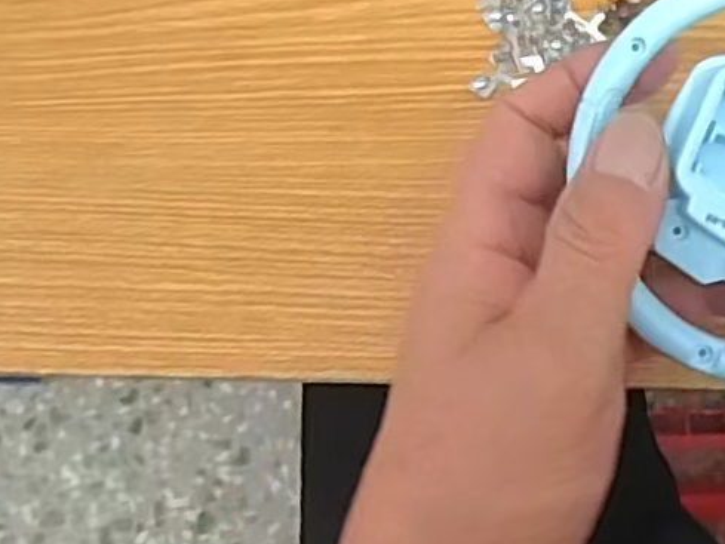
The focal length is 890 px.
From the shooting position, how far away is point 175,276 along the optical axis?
30.4 cm

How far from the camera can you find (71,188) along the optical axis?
1.049ft

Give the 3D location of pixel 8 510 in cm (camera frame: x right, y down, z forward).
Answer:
(-39.9, 26.8, 117.3)

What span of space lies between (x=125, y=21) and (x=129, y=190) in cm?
6.2

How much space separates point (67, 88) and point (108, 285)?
0.238 ft

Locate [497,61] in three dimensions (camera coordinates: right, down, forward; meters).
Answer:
(0.045, -0.071, 0.290)

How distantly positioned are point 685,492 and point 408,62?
31.60 inches

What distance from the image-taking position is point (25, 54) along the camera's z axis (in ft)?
1.086

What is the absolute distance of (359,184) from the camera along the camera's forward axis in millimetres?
295

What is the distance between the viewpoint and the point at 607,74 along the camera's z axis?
0.684 feet

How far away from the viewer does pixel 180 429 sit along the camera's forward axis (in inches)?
44.74

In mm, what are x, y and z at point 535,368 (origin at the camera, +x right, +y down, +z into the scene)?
(36, 20, 185)

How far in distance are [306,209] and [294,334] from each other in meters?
0.040

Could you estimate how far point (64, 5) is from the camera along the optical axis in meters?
0.331

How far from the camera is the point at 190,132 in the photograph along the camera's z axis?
0.312m

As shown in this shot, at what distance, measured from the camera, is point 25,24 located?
334 millimetres

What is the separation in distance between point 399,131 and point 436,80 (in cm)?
2.2
